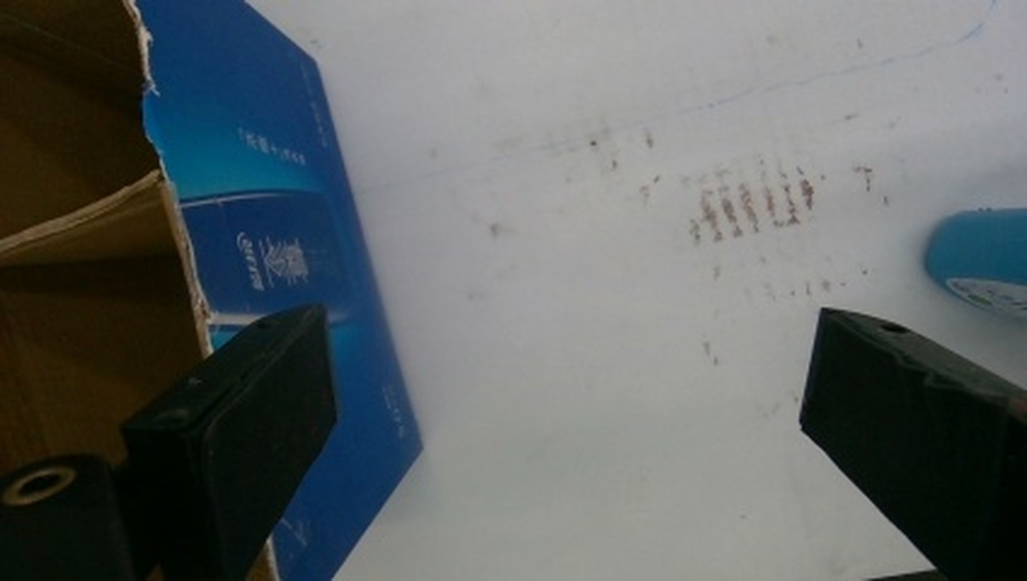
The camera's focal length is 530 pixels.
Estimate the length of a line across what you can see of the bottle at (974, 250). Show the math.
Real span ≈ 5.1 cm
Endpoints: (974, 211), (974, 306)
Apparent span = 306 - 211 = 95 px
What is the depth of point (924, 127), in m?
0.291
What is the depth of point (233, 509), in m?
0.066
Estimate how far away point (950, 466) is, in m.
0.066
